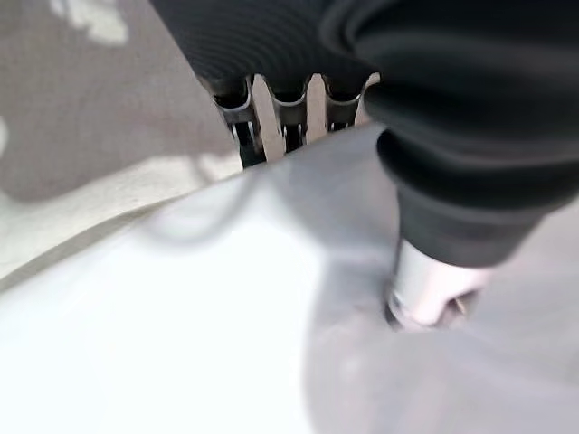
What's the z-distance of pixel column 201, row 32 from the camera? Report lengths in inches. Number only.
3.1
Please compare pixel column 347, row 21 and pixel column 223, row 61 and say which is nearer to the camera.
pixel column 347, row 21
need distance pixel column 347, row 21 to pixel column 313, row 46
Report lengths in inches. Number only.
0.5
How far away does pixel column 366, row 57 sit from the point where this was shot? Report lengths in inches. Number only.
2.7
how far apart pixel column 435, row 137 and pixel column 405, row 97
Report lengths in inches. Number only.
0.5
